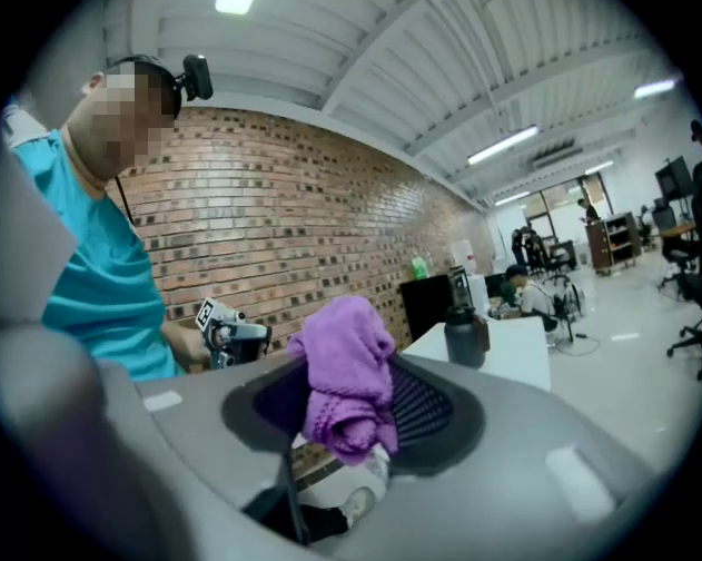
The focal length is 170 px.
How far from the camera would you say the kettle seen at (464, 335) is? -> 45.9 centimetres, roughly.
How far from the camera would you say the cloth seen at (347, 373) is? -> 9.5 centimetres, roughly.
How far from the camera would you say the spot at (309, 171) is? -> 98.9 centimetres, roughly.
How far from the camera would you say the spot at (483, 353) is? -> 44.9 centimetres, roughly.
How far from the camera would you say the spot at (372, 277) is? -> 115.6 centimetres, roughly.
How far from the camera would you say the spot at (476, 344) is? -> 44.1 centimetres, roughly.
